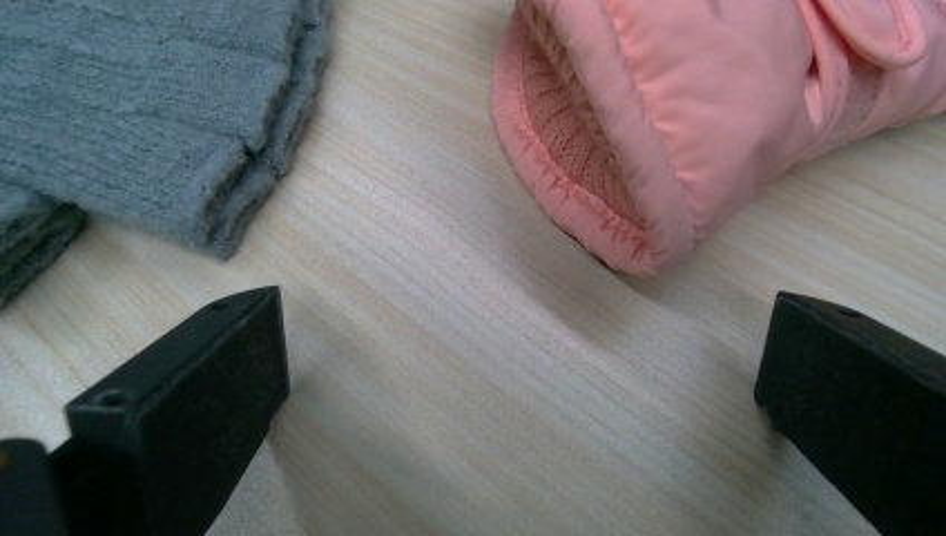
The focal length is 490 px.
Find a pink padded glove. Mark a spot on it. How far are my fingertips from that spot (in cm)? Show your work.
Where the fingertips would meet: pixel (510, 305), depth ≈ 11.2 cm
Pink padded glove: pixel (668, 99), depth ≈ 7.8 cm
Forward = object depth - fingertip depth = 7.8 - 11.2 = -3.4 cm
Right of the fingertips ≈ 2.3 cm
Down from the fingertips ≈ -3.6 cm
Straight-line distance = sqrt(forward^2 + right^2 + down^2) = sqrt((-3.4)^2 + 2.3^2 + (-3.6)^2) = 5.5 cm
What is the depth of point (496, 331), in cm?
10.3
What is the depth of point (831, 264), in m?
0.109
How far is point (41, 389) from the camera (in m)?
0.098
